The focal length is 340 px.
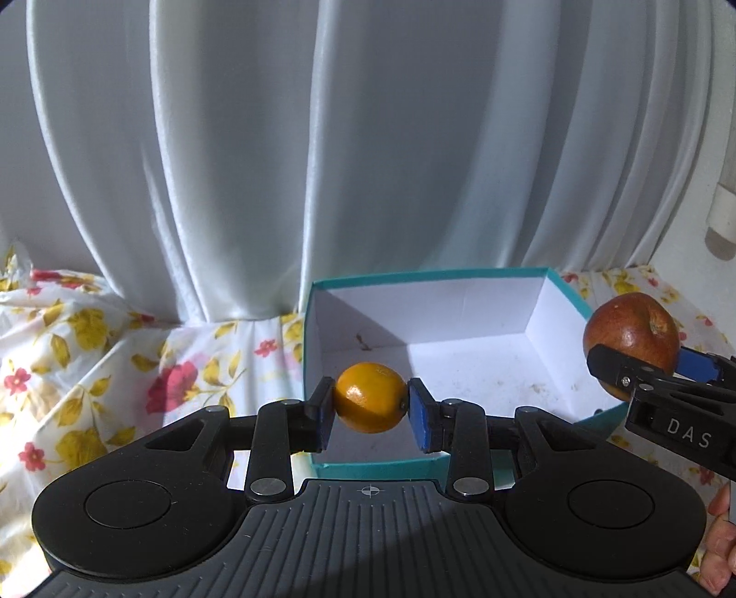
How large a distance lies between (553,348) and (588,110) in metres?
0.331

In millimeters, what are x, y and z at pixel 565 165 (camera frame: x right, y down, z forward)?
(281, -196, 403)

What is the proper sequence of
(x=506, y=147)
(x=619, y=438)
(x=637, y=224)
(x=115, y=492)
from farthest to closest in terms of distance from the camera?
(x=637, y=224) > (x=506, y=147) > (x=619, y=438) > (x=115, y=492)

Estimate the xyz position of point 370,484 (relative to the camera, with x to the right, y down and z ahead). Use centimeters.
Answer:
(0.0, 3.7, 6.3)

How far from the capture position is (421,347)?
1.392 ft

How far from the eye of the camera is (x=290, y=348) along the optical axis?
1.395 feet

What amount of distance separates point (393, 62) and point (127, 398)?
0.476 meters

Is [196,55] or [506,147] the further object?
[506,147]

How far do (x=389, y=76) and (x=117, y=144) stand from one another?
1.022 ft

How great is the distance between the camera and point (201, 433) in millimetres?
78

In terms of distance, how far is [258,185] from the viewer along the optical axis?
0.347 metres

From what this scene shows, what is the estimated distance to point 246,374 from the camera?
391 mm

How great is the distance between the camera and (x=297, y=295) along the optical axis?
0.463 metres

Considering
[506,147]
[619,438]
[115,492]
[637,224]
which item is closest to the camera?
[115,492]

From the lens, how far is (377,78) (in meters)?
0.292

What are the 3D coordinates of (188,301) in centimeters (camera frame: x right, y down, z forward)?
(-25.7, -0.3, 44.8)

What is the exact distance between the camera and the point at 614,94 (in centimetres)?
32.2

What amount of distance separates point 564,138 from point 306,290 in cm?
41.6

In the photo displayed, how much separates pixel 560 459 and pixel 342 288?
12.34 inches

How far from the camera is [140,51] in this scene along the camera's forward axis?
224 millimetres

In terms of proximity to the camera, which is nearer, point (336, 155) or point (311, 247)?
point (336, 155)

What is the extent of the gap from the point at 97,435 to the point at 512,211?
0.591 m

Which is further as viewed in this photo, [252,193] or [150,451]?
[252,193]
